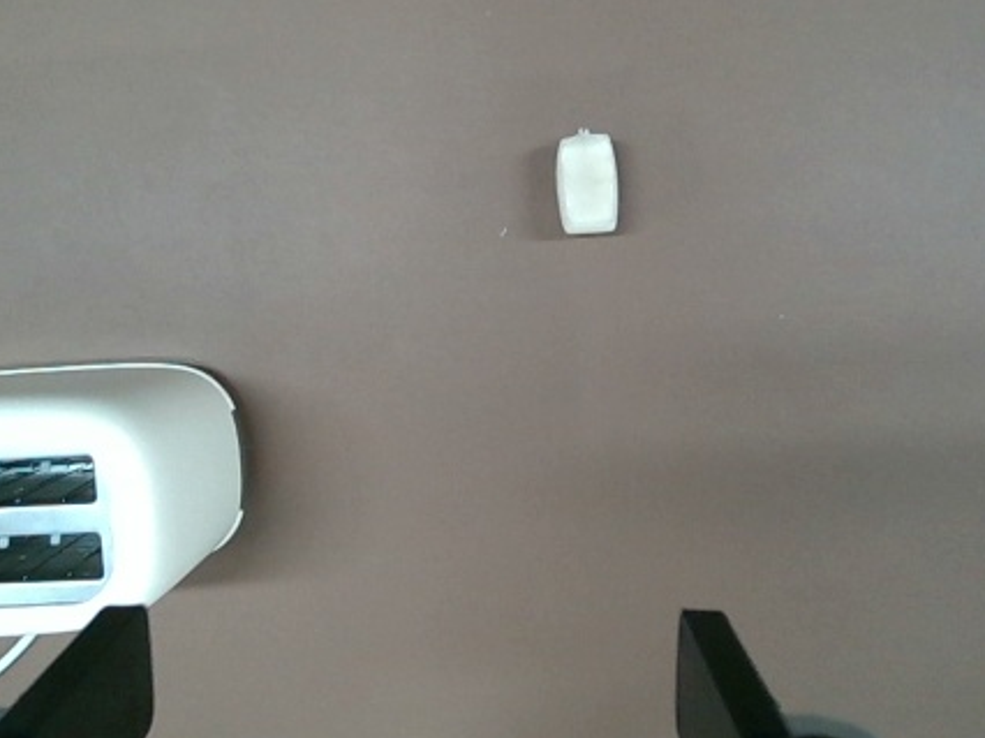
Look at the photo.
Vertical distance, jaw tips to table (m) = 0.455
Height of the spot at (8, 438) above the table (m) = 0.152
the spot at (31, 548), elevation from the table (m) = 0.111
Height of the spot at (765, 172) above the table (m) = 0.000
